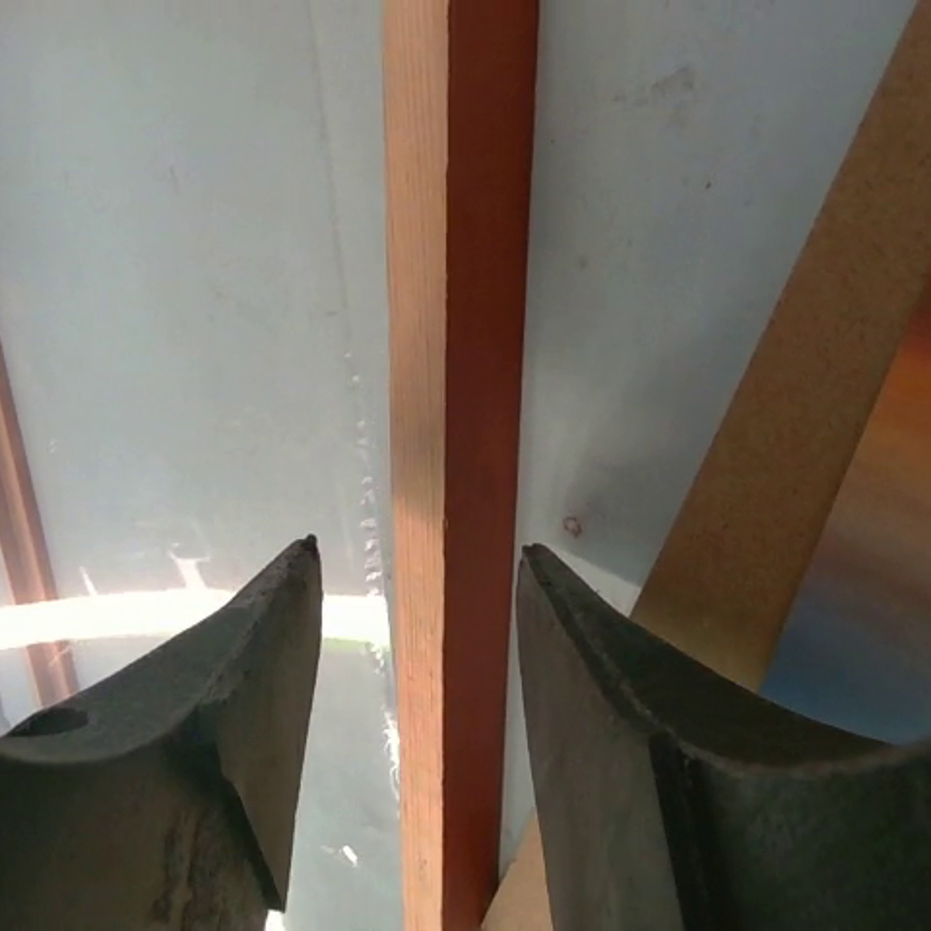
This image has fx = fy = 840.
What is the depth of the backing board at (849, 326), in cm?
10.0
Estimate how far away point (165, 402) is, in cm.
26.0
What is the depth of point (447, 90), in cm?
11.6
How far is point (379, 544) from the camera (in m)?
0.193
